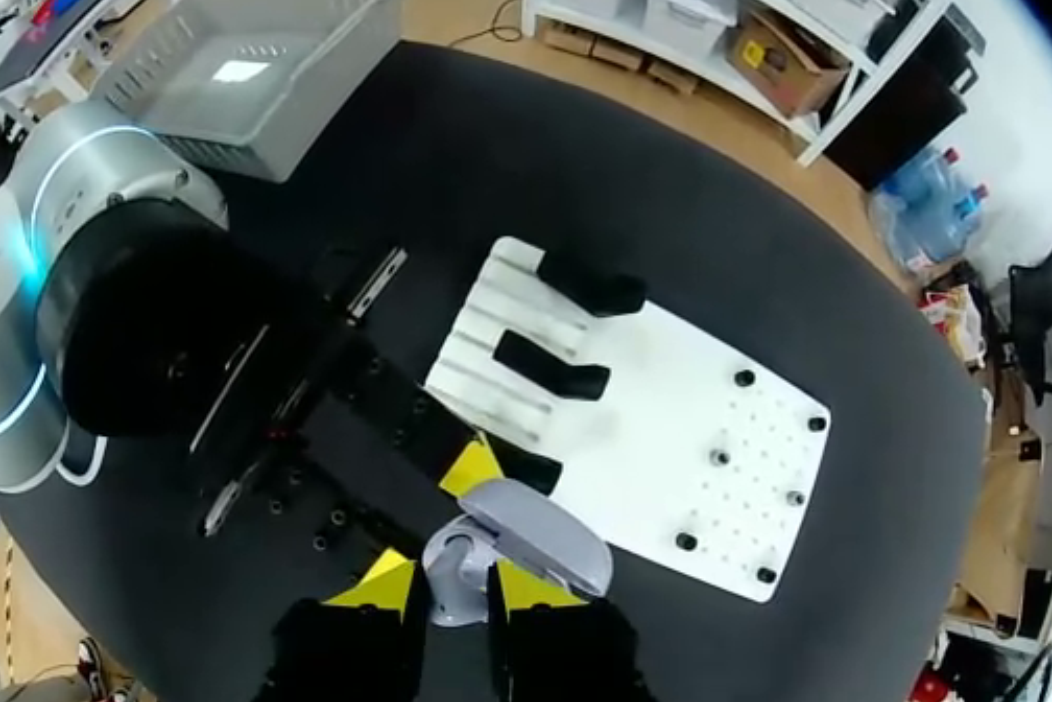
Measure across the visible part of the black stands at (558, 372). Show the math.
Real span: about 6.6 cm
Endpoints: (495, 347), (602, 390)
Span in pixels = sqrt((602 - 495)^2 + (390 - 347)^2) = 115 px
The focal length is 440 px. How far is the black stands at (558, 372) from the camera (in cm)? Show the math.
Depth = focal length * real span / span in pixels = 440 * 6.6 / 115 = 25.3 cm
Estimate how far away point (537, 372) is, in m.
0.257
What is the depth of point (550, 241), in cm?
29.7
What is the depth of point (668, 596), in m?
0.261
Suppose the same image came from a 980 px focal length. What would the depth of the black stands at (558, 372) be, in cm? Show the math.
Depth = focal length * real span / span in pixels = 980 * 6.6 / 115 = 56.2 cm
